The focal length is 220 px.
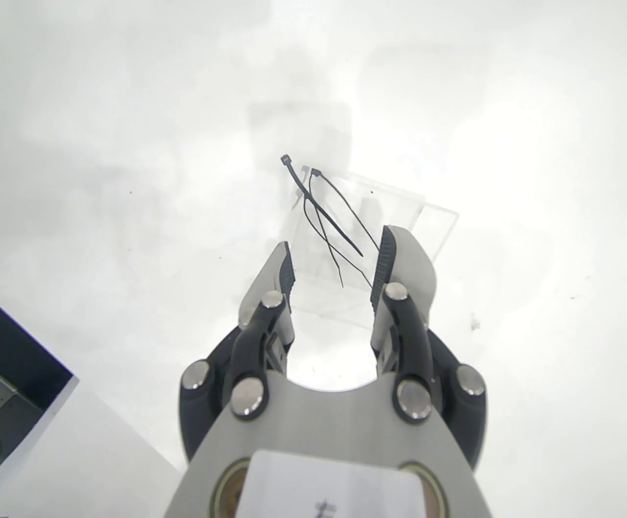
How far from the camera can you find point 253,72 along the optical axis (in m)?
0.134

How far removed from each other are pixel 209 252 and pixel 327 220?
101 mm

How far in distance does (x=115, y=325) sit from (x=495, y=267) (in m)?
0.346

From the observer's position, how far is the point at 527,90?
0.134 meters

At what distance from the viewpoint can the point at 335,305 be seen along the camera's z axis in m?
0.194

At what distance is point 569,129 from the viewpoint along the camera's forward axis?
141mm

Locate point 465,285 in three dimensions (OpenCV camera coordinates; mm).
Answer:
(112, 36, 183)

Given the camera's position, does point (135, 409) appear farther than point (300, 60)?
Yes

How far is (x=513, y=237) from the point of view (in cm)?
16.7

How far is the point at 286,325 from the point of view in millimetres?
79

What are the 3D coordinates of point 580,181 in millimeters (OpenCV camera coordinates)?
(172, -42, 151)

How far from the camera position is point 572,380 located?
214mm

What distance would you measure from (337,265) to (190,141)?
0.452ft

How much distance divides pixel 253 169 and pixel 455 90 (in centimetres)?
14.1

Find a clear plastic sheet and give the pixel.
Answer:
(417, 217)

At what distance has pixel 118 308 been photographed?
0.201 metres

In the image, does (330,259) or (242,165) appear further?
(330,259)

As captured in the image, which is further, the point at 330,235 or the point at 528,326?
the point at 528,326
